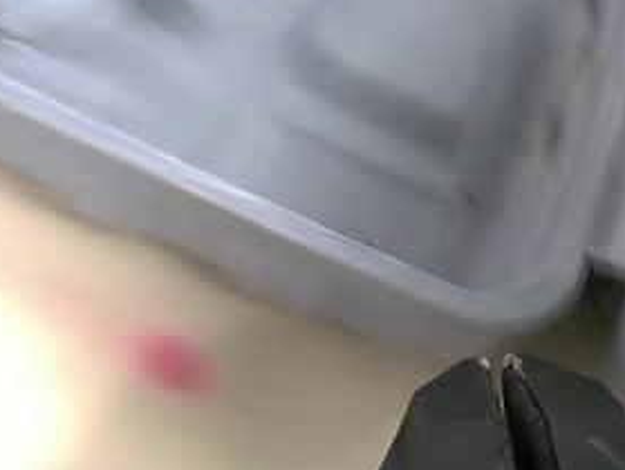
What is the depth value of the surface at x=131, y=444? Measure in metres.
0.115 metres

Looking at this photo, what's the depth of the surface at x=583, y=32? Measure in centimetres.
15.8 centimetres

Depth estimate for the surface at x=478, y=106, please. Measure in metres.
0.145 metres

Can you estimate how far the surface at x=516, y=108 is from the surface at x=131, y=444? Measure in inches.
3.2 inches

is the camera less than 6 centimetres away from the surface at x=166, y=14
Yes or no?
No

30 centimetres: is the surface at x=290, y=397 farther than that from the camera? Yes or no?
No

